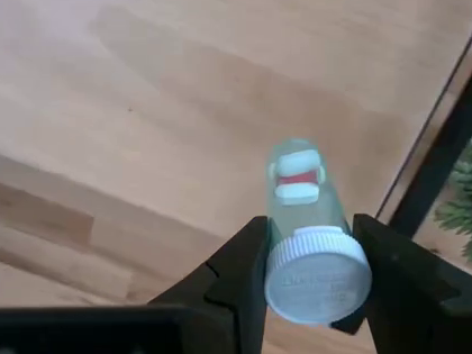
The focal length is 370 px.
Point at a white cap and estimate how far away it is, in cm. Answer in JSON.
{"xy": [319, 270], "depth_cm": 8.2}
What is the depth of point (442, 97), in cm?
15.0
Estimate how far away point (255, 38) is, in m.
0.145
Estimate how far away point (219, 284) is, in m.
0.065
